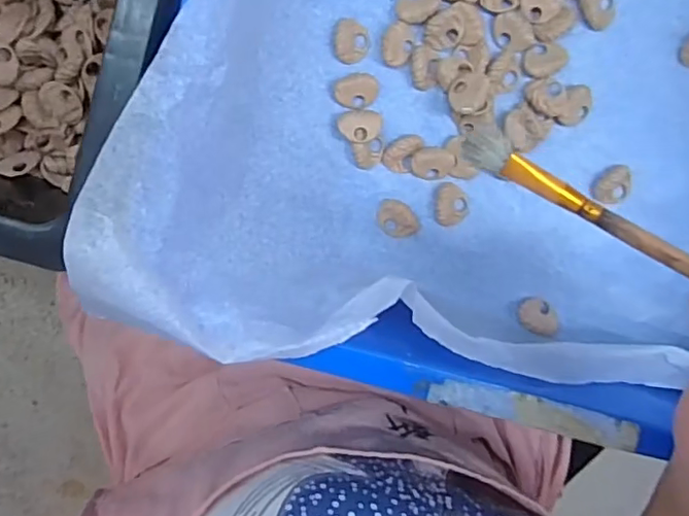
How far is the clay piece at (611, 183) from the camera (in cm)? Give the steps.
Edges: (590, 186), (632, 185)
Actual span ≈ 2.3 cm
Apparent span = √((632 - 590)² + (186 - 185)²) = 42 px
Focal length ≈ 580 px
Depth = focal length × actual span / apparent span = 580 × 2.3 / 42 = 31.8 cm
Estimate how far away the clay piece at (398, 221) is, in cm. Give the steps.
Edges: (376, 219), (418, 219)
Actual span ≈ 2.3 cm
Apparent span = 418 - 376 = 42 px
Depth = focal length × actual span / apparent span = 580 × 2.3 / 42 = 31.8 cm
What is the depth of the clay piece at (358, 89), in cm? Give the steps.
Edges: (332, 91), (379, 91)
Actual span ≈ 2.5 cm
Apparent span = 379 - 332 = 47 px
Depth = focal length × actual span / apparent span = 580 × 2.5 / 47 = 30.9 cm
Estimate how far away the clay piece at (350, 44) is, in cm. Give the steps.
Edges: (350, 18), (350, 64)
Actual span ≈ 2.5 cm
Apparent span = 64 - 18 = 46 px
Depth = focal length × actual span / apparent span = 580 × 2.5 / 46 = 31.5 cm
